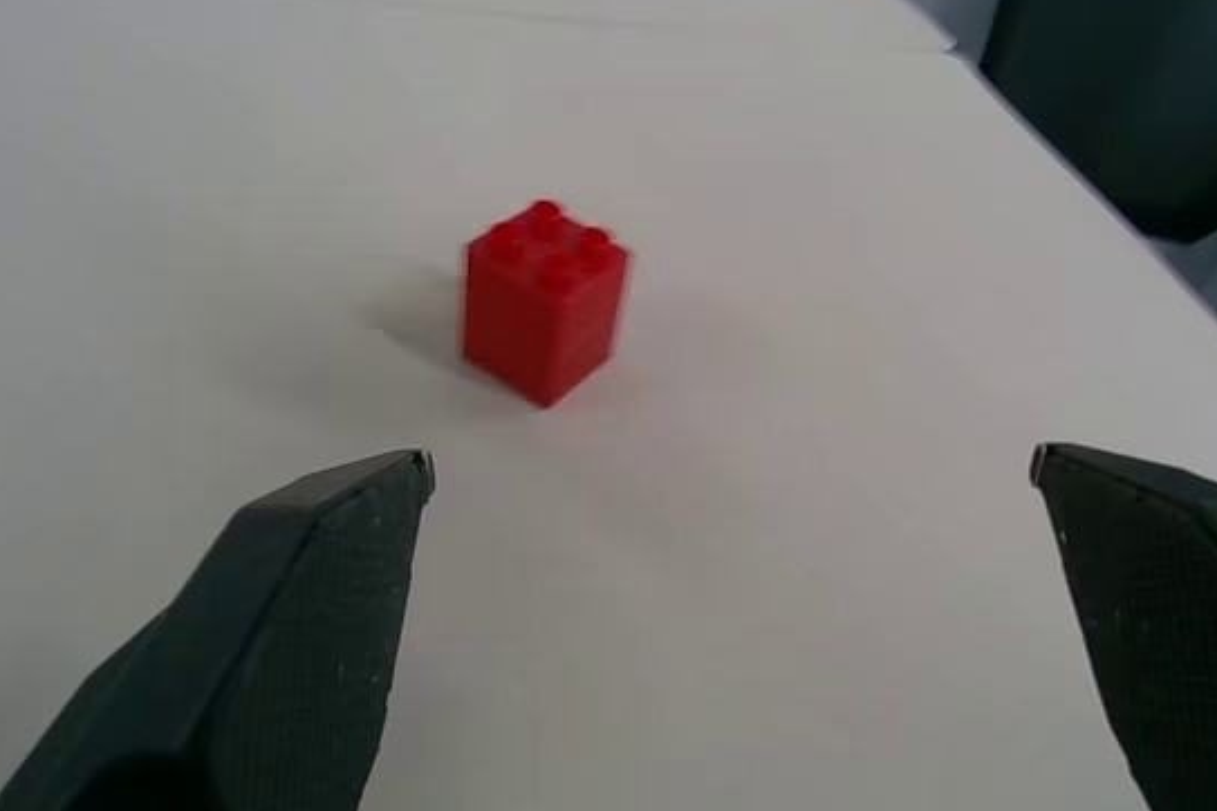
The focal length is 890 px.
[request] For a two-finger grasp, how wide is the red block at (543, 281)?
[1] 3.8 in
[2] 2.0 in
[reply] [2]
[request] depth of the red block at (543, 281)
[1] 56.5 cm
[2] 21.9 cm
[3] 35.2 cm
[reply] [2]
